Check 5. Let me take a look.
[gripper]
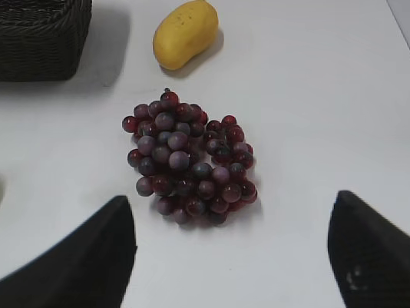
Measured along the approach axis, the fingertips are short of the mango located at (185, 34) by 0.368m.
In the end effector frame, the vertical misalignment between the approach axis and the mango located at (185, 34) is 0.008m up.
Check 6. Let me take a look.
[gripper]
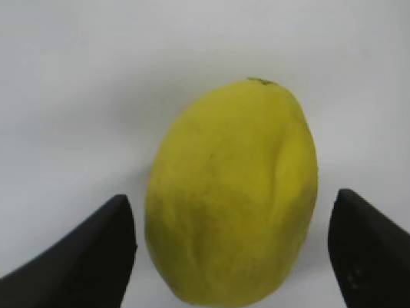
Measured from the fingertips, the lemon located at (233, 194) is 0.019m away.
